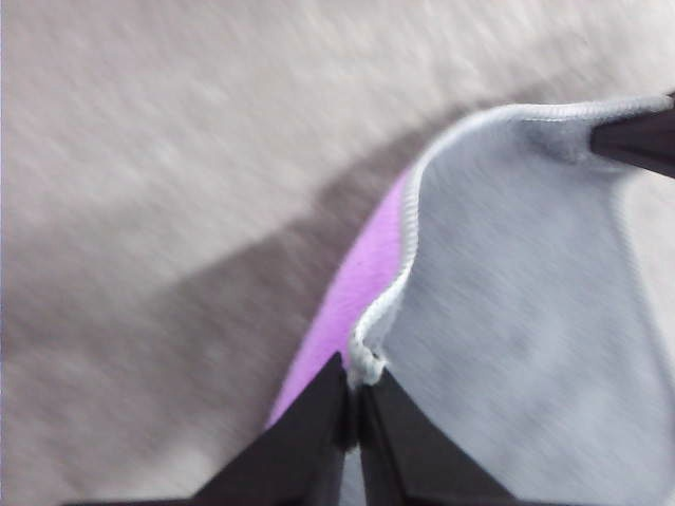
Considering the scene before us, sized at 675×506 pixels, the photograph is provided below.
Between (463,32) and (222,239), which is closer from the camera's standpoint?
(222,239)

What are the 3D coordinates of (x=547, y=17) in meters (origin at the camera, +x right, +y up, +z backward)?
(0.106, 0.119, -0.240)

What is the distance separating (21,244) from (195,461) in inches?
2.76

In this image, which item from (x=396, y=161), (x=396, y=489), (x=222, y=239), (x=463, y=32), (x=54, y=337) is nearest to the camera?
(x=396, y=489)

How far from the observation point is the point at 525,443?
7.77 inches

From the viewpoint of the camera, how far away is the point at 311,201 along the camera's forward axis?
0.517 feet

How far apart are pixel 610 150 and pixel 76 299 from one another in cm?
20.7

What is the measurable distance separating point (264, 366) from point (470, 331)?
8.6 cm

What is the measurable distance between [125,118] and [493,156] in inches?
5.61

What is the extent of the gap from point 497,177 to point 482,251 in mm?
34

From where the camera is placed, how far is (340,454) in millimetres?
101

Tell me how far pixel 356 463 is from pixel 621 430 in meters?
0.155

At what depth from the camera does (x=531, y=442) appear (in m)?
0.199

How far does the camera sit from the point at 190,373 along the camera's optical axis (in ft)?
0.434

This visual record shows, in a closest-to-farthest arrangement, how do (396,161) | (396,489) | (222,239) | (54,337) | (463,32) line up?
1. (396,489)
2. (54,337)
3. (222,239)
4. (396,161)
5. (463,32)

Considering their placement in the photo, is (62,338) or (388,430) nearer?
(388,430)

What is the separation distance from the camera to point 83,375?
11.9 cm

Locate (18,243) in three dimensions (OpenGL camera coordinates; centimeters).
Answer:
(-7.5, 0.2, -11.5)

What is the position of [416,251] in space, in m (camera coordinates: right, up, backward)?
(0.030, 0.000, -0.178)

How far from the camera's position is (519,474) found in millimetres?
194

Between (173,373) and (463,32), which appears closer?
(173,373)

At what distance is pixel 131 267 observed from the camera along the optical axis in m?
0.127

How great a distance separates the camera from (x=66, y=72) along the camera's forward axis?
12.4 centimetres
